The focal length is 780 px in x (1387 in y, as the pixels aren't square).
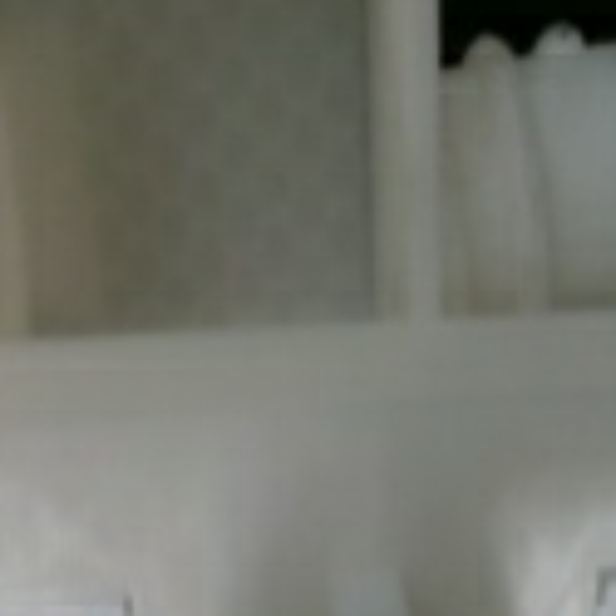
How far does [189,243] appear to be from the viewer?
13.1cm

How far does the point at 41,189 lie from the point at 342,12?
0.168 feet

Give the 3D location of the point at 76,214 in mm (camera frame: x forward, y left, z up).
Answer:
(129, 38, 9)

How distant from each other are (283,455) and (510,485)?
2.1 centimetres

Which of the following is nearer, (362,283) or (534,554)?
(534,554)

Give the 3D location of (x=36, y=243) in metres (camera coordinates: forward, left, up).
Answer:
(0.129, 0.044, 0.006)

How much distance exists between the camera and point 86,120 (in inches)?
4.98

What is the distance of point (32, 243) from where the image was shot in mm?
129

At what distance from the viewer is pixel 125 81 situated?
125 millimetres

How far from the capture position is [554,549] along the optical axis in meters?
0.07

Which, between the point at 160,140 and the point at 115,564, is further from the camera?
the point at 160,140

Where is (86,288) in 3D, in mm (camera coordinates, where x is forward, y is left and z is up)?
(131, 37, 2)

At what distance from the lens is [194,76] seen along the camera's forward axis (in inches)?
4.95

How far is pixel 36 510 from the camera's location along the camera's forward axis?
7.1cm

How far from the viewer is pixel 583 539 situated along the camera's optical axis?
0.07 meters

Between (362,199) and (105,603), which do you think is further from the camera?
(362,199)

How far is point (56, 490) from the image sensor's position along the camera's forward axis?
0.233ft

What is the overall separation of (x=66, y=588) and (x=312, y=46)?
0.07 m

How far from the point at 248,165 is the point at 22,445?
6.4 centimetres

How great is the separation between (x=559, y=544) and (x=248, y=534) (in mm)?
30
